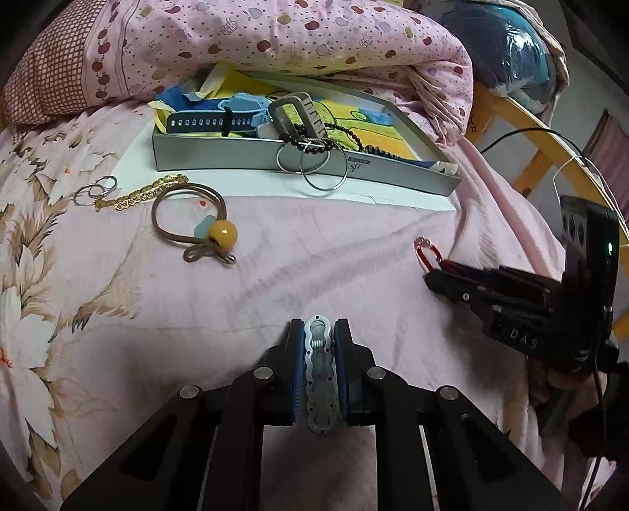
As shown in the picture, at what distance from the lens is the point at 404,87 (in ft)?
1.194

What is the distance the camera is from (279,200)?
17.6 centimetres

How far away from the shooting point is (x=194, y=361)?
0.094 m

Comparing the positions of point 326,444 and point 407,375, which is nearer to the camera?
point 326,444

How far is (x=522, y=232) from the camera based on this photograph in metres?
0.288

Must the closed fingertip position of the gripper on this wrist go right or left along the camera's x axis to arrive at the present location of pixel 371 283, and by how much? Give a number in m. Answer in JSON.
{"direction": "right", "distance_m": 0.037}

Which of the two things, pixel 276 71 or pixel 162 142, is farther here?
pixel 276 71

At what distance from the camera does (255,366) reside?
10.3 centimetres

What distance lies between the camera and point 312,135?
0.189 meters

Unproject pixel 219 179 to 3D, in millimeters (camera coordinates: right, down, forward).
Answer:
(-76, -67, 172)

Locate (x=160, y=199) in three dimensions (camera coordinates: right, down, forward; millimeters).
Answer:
(-110, -47, 141)

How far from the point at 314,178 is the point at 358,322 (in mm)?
135

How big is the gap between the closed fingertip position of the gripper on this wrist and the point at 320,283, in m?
0.027

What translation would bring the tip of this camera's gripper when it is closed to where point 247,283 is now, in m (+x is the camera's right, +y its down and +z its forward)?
(-0.037, -0.025, -0.002)

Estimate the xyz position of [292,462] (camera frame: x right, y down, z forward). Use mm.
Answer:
(-10, 87, 80)

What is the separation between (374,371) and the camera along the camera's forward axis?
0.075 metres

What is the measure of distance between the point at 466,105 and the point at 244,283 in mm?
527

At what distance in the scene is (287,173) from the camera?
0.660 ft

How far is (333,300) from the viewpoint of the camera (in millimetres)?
138

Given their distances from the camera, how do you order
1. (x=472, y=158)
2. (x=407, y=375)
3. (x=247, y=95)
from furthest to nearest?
(x=472, y=158), (x=247, y=95), (x=407, y=375)

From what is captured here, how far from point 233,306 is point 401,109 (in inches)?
18.17

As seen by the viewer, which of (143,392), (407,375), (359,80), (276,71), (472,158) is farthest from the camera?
(472,158)

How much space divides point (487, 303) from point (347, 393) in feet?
0.382

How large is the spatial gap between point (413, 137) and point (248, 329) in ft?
1.250

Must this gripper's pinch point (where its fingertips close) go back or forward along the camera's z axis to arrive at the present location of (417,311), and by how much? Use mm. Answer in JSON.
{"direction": "forward", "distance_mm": 22}

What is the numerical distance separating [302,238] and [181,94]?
240mm

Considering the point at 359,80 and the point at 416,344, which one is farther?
the point at 359,80
